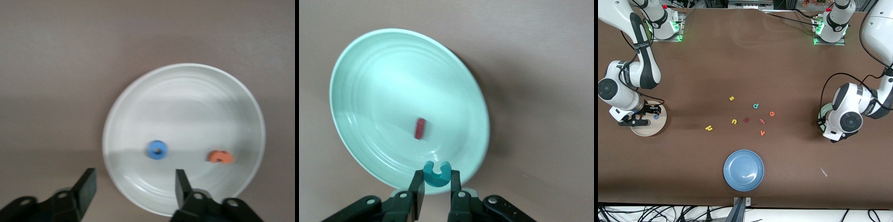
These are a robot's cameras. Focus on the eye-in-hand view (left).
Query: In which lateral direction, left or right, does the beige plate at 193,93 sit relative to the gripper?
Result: Right
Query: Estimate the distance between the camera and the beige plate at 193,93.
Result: Approx. 0.225 m
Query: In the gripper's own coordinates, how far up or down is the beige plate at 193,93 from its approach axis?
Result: 0.075 m up
